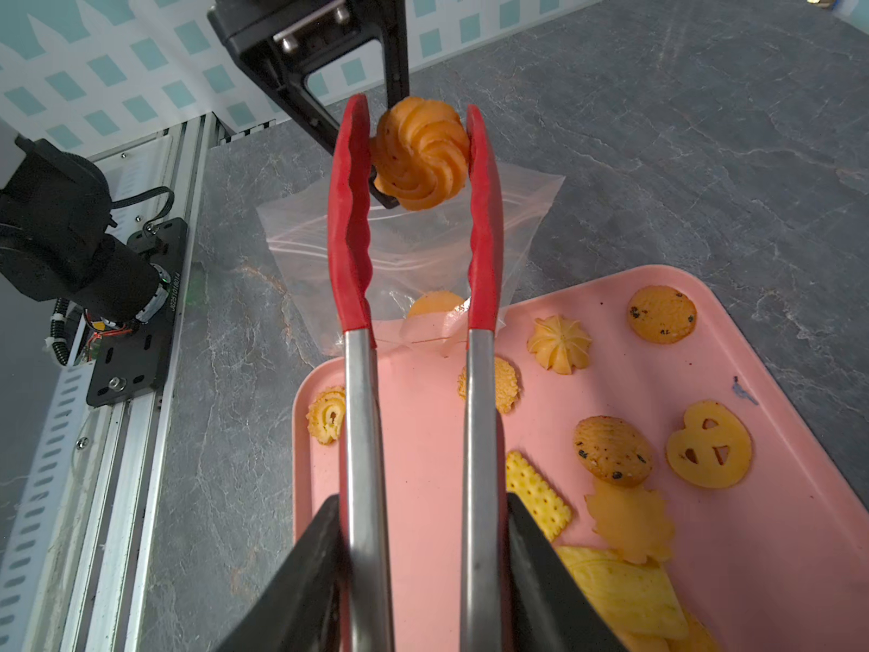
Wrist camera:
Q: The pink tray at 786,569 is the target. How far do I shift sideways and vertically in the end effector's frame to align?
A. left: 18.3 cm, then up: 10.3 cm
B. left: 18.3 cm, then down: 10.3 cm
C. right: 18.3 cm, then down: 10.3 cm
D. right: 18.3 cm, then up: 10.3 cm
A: C
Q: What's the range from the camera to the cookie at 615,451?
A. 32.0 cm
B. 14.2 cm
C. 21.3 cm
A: C
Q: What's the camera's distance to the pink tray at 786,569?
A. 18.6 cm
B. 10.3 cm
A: A
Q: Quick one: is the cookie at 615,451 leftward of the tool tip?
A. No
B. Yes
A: A
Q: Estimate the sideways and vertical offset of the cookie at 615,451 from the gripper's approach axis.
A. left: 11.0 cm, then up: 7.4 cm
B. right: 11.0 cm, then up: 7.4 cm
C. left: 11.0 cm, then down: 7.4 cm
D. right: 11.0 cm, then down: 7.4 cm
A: D
